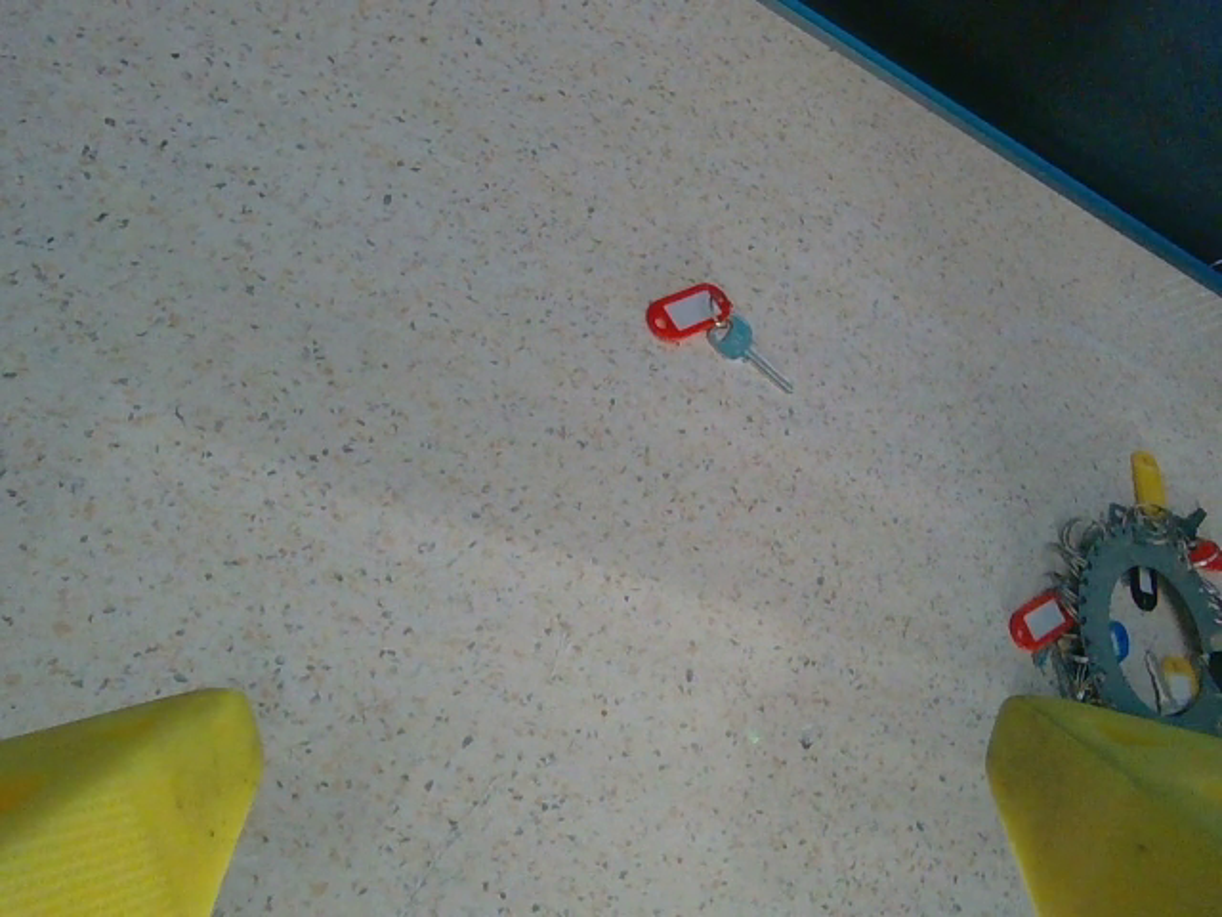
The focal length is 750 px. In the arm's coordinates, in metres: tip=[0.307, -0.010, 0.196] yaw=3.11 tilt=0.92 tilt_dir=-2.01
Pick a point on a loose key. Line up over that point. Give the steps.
Loose key: at (737, 341)
Where the gripper would land: (372, 723)
Offset right in the image ≈ 0.153 m
Offset up in the image ≈ 0.179 m
Image right, in the arm's axes = (cos(yaw), sin(yaw)) = (cos(3.11), sin(3.11)) = (-1.000, 0.032)
Image up, in the arm's axes = (-sin(yaw), cos(yaw)) = (-0.032, -1.000)
Move = offset right × image right + offset up × image up = 0.153 × (-1.000, 0.032) + 0.179 × (-0.032, -1.000) = (-0.159, -0.174) m
Goal = tip + move = (0.307, -0.010) + (-0.159, -0.174) = (0.148, -0.184) m
Length of the move = √((-0.159)² + (-0.174)²) = 0.236 m
Lined up before moving (within 0.02 m)? 0.236 ≥ 0.02, so no
